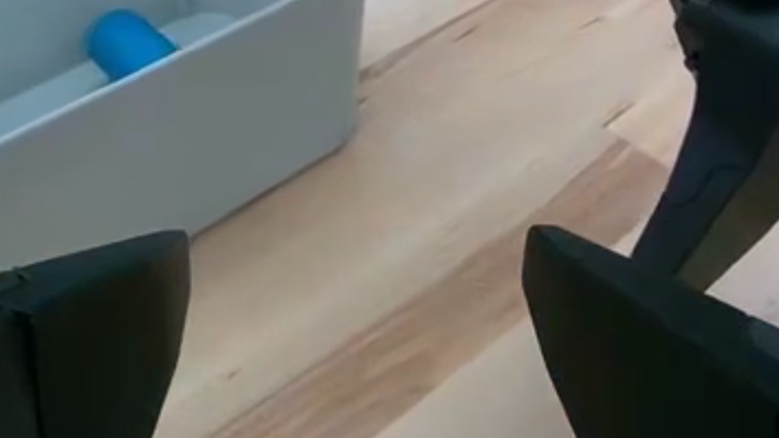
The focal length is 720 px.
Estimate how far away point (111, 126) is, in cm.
20.1
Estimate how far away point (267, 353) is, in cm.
22.2
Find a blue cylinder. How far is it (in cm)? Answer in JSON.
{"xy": [128, 42], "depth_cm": 31.5}
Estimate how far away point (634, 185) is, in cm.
25.8
